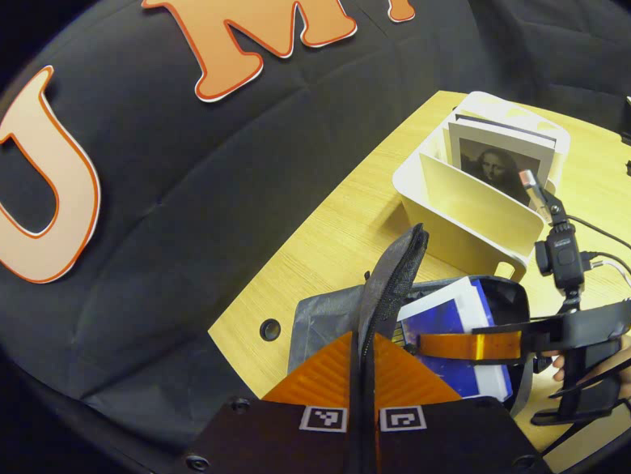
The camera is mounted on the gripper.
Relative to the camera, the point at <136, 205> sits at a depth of 33.3 cm.
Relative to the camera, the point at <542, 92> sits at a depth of 68.9 cm.
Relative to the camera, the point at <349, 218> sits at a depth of 61.4 cm.
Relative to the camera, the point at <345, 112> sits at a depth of 54.6 cm.
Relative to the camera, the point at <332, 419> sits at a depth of 6.3 cm.
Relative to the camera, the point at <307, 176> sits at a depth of 58.2 cm.
